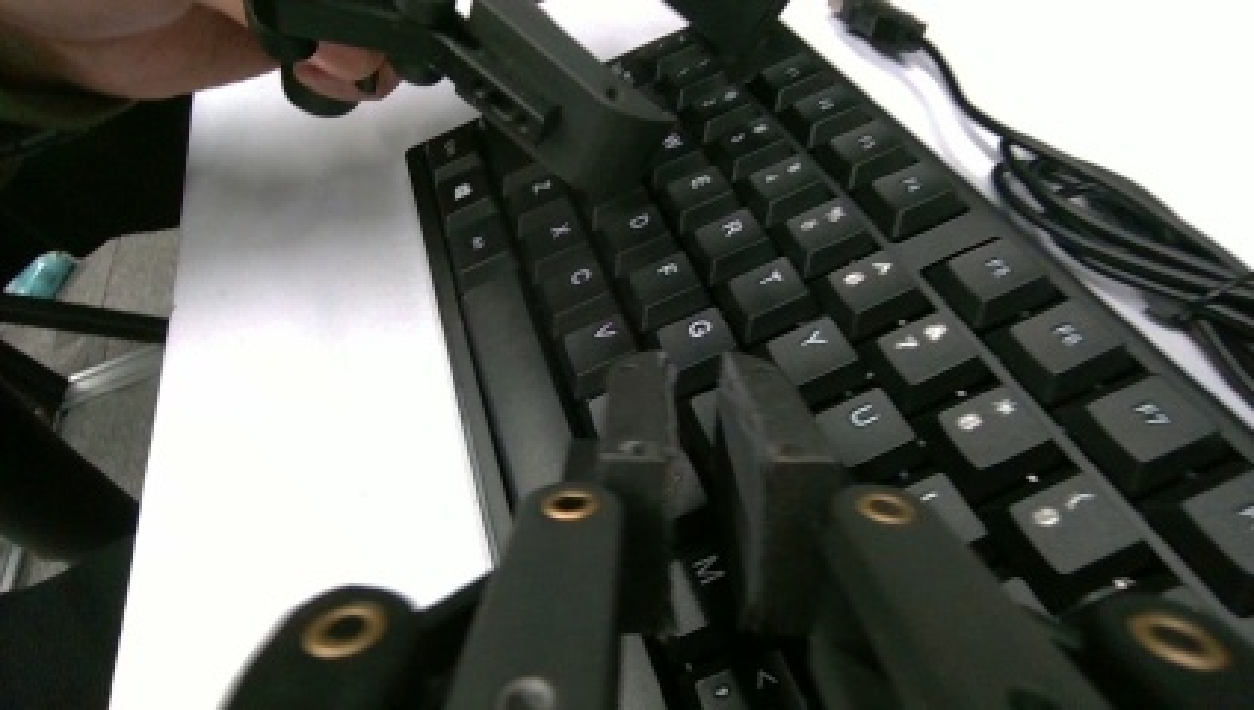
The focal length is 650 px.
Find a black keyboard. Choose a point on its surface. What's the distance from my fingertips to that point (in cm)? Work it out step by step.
Where the fingertips would meet: at (677, 392), depth: about 11.2 cm
Black keyboard: at (802, 247), depth: about 14.4 cm
Ahead = object depth - fingertip depth = 14.4 - 11.2 = 3.2 cm
Right of the fingertips: about 3.1 cm
Down from the fingertips: about -3.1 cm
Total distance = sqrt(ahead^2 + right^2 + down^2) = sqrt(3.2^2 + 3.1^2 + (-3.1)^2) = 5.4 cm
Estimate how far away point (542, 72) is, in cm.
11.5
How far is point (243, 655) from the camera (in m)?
0.14
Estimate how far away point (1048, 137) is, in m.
0.18
